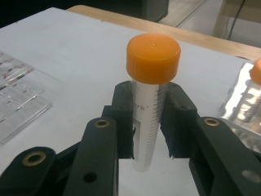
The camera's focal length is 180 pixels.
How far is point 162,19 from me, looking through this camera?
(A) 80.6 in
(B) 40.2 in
(A) 80.6 in

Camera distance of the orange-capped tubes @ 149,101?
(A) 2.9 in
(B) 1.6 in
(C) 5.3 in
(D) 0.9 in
(A) 2.9 in

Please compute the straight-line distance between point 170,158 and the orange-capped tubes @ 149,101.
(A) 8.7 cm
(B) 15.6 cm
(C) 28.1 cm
(B) 15.6 cm

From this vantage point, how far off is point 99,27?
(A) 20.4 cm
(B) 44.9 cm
(B) 44.9 cm

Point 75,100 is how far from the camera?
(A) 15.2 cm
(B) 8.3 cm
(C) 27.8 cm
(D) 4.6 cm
(C) 27.8 cm

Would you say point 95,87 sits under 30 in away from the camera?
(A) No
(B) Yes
(B) Yes

